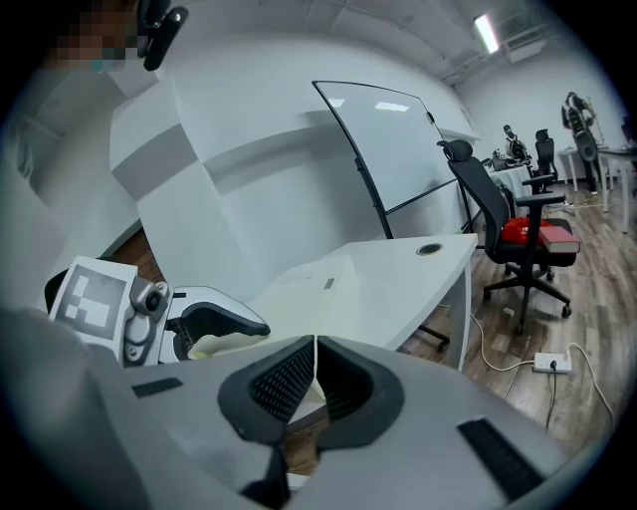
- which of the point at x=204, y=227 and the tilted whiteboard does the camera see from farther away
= tilted whiteboard
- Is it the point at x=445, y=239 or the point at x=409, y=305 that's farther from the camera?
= point at x=445, y=239
